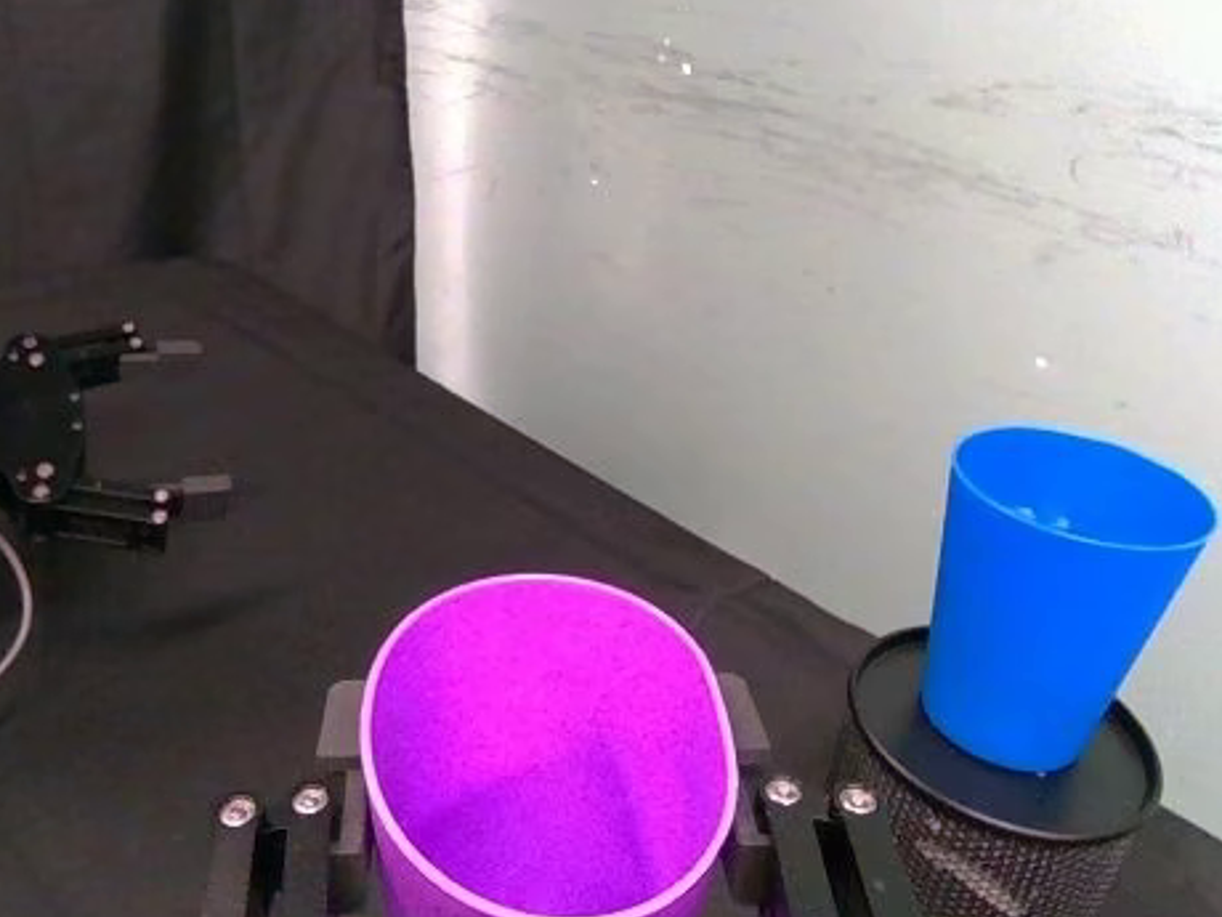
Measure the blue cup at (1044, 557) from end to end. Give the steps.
Real size ≈ 9.5 cm
Opposite edges: (942, 733), (1111, 444)
Apparent size = sqrt((1111 - 942)^2 + (733 - 444)^2) = 335 px
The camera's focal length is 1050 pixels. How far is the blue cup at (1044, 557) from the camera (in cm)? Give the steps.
Distance from the camera = focal length * real size / apparent size = 1050 * 9.5 / 335 = 29.8 cm
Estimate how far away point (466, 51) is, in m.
1.018
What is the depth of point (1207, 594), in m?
0.639
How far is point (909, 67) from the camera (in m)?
0.696
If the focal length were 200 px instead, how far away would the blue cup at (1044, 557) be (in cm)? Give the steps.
Distance from the camera = focal length * real size / apparent size = 200 * 9.5 / 335 = 5.7 cm
